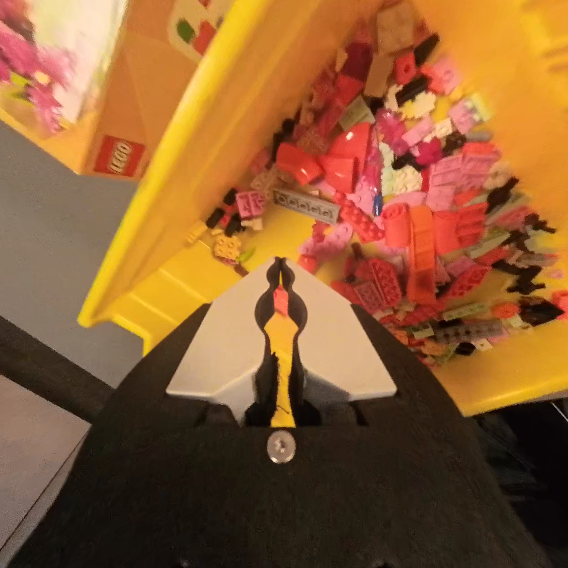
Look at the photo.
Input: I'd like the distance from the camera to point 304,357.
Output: 7.4 cm
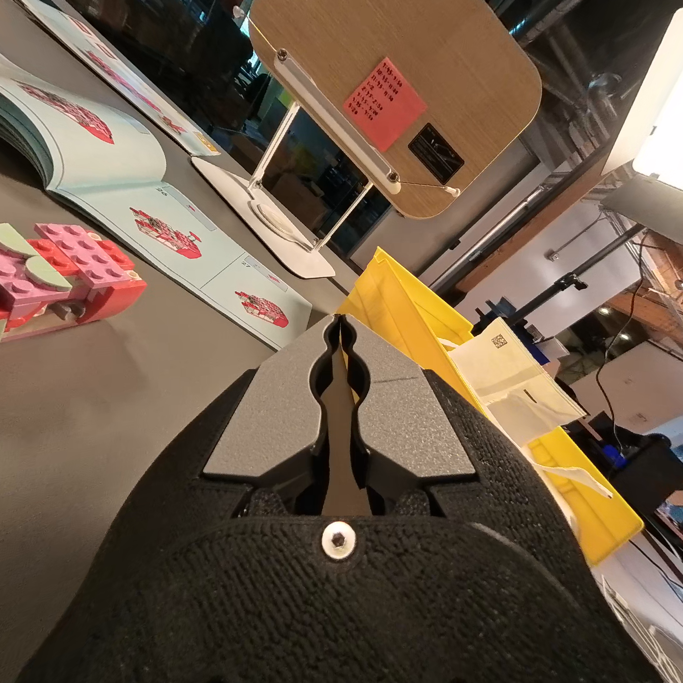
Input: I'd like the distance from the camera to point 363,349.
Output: 10.6 cm
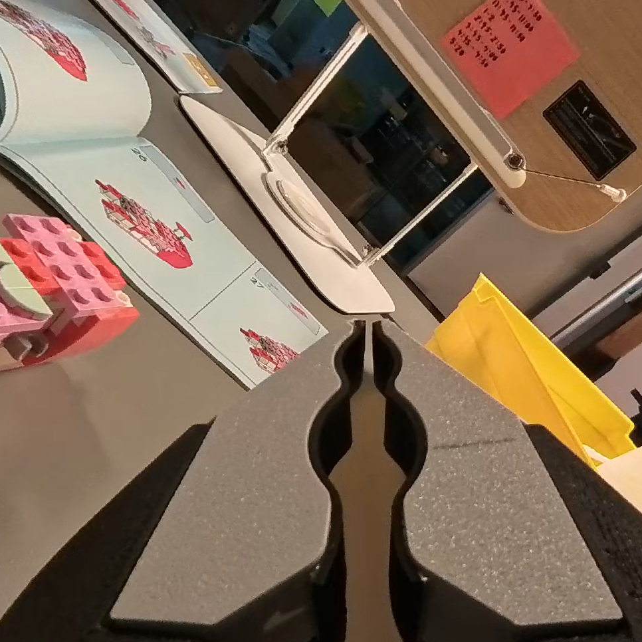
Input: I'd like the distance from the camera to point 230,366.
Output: 25.2 cm
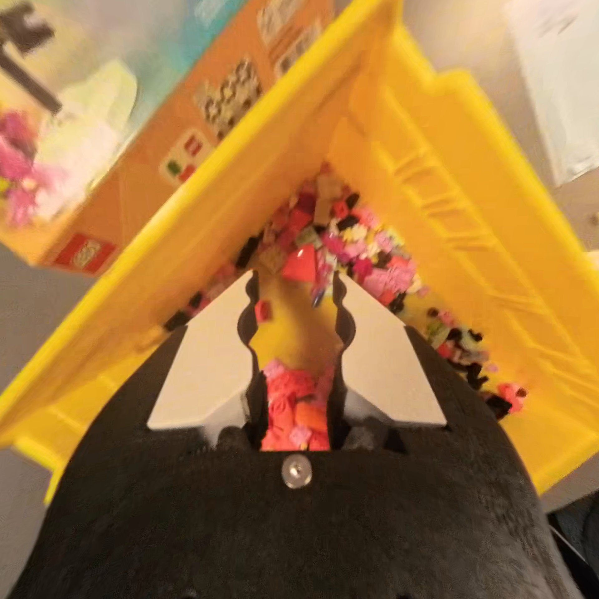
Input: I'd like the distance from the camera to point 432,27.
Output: 16.0 cm
